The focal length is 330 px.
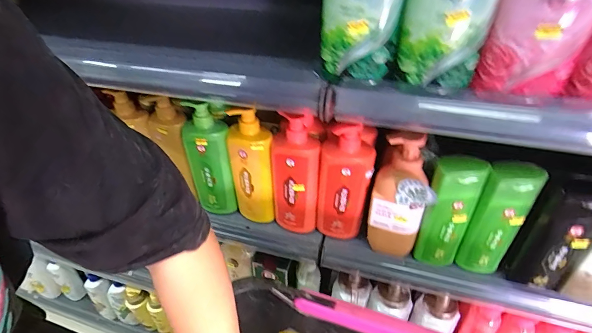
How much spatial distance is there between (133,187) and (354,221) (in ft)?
1.422

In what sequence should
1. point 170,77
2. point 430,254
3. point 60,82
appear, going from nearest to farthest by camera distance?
point 60,82 → point 170,77 → point 430,254

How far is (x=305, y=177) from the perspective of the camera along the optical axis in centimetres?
58.1

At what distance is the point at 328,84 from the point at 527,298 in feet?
1.611

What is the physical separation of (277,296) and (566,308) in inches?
18.79

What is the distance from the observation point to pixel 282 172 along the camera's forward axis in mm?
594

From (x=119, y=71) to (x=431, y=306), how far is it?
756 millimetres

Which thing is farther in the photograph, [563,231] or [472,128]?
[563,231]

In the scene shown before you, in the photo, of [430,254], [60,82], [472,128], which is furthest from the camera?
[430,254]

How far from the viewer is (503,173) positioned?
1.607ft

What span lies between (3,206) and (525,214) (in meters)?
0.619

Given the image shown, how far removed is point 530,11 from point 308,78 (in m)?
0.251

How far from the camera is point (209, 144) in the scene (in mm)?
604

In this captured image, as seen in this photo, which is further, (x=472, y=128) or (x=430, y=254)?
(x=430, y=254)

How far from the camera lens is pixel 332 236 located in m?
0.660

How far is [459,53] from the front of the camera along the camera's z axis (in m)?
0.381

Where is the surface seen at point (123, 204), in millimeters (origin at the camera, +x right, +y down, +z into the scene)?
(-139, 31, 268)

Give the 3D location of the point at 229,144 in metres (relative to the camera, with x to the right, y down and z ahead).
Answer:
(-0.120, -0.041, 0.602)

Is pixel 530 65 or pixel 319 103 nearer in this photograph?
pixel 530 65

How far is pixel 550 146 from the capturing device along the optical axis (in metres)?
0.392

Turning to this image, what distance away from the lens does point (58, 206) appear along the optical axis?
0.793ft

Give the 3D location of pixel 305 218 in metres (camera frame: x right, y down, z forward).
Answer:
(0.018, 0.099, 0.636)

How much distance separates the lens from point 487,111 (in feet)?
1.338
